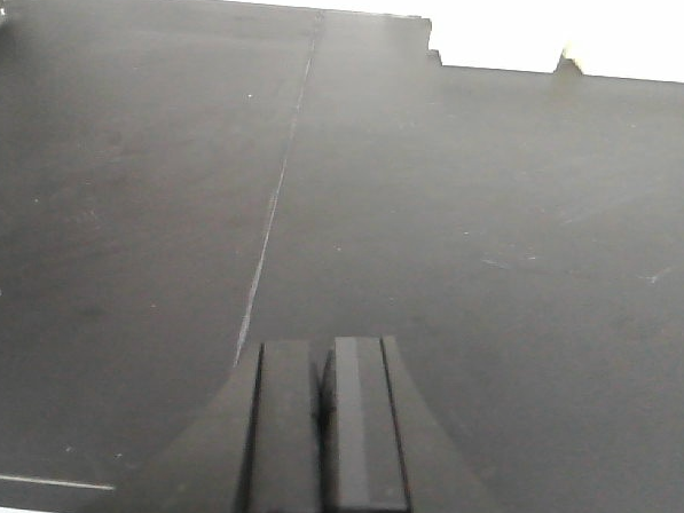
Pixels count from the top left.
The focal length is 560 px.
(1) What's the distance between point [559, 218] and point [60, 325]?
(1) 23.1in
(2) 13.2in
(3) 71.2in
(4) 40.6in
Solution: (2) 13.2in
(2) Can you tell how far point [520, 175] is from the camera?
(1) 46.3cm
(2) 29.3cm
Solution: (1) 46.3cm
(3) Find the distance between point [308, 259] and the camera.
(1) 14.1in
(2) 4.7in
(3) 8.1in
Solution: (1) 14.1in
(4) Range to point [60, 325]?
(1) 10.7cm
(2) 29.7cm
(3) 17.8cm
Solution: (2) 29.7cm
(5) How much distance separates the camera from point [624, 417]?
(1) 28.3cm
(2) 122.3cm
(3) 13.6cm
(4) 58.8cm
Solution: (1) 28.3cm
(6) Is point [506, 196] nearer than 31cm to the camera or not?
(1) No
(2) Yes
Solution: (1) No
